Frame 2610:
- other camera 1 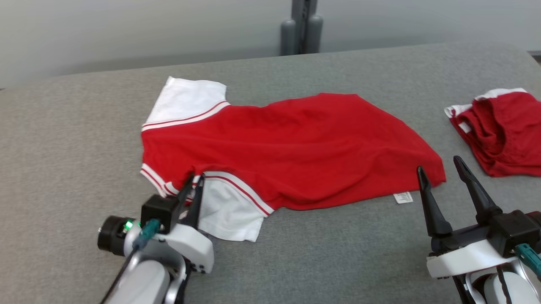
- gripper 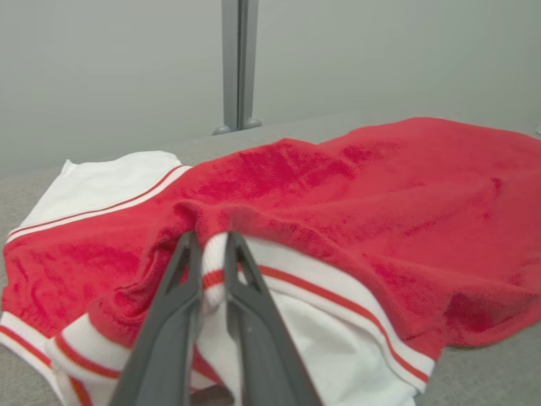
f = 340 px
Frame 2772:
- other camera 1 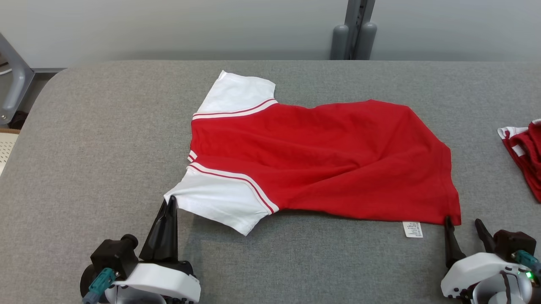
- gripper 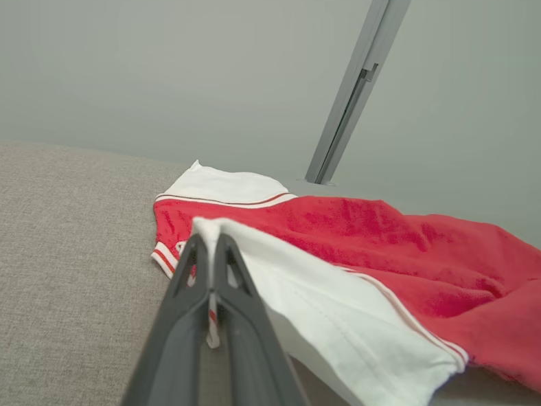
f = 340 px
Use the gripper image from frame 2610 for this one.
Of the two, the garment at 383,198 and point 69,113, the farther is point 69,113.
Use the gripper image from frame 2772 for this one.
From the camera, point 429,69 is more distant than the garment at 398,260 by 41.9 cm.
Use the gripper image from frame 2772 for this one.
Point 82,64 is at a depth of 59.0 cm.
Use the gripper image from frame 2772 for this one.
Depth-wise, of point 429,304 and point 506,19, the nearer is point 429,304.
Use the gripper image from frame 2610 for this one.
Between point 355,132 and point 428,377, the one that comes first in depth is point 428,377.
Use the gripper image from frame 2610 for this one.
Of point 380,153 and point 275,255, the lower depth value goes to point 275,255.
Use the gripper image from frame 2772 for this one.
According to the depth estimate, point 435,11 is 67.7 cm from the camera.
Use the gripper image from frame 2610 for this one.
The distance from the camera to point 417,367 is 16.6 cm.
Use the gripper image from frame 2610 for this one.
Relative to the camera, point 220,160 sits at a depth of 26.6 cm.
